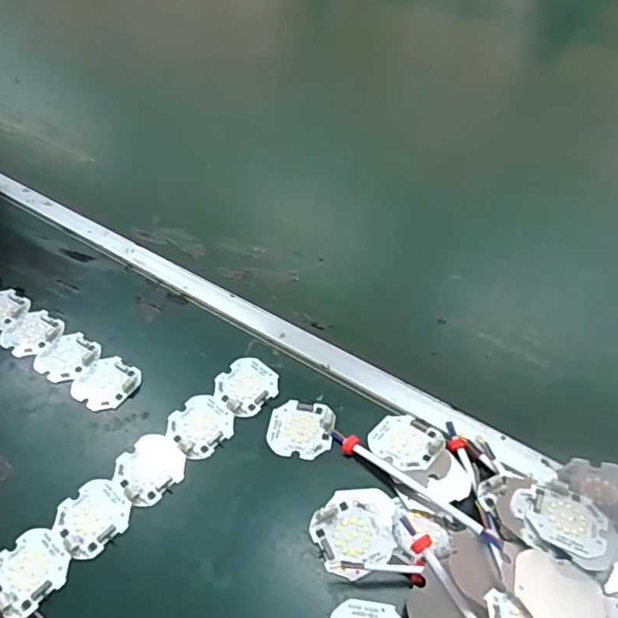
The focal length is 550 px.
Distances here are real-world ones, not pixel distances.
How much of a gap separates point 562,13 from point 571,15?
0.125ft

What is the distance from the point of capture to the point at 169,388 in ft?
1.441

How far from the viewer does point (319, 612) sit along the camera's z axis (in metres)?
0.329

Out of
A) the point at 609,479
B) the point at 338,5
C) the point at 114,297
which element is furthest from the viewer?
the point at 338,5

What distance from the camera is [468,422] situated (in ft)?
1.355

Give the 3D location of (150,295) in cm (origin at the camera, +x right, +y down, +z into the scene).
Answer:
(-14.7, -1.3, 50.9)

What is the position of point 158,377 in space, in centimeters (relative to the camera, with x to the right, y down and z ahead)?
(-12.3, 5.6, 44.6)

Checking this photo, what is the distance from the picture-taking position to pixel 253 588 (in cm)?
34.0

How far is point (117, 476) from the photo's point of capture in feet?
1.269

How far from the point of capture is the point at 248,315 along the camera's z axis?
489mm

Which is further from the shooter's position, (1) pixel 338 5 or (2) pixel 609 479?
(1) pixel 338 5

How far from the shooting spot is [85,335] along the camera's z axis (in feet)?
1.563

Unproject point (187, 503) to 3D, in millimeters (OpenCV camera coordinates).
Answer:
(-84, 135, 376)

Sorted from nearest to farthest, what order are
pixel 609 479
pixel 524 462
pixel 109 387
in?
pixel 609 479 → pixel 524 462 → pixel 109 387

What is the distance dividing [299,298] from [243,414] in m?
0.139

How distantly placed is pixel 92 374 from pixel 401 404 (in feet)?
0.824

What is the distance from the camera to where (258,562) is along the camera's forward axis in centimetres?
35.1

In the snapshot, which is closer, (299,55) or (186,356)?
(186,356)

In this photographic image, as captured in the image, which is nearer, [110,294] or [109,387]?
[109,387]

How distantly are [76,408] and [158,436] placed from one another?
0.073 metres

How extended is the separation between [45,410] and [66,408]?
16 millimetres

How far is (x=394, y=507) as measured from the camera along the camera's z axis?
1.204ft

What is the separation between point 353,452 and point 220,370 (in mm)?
129
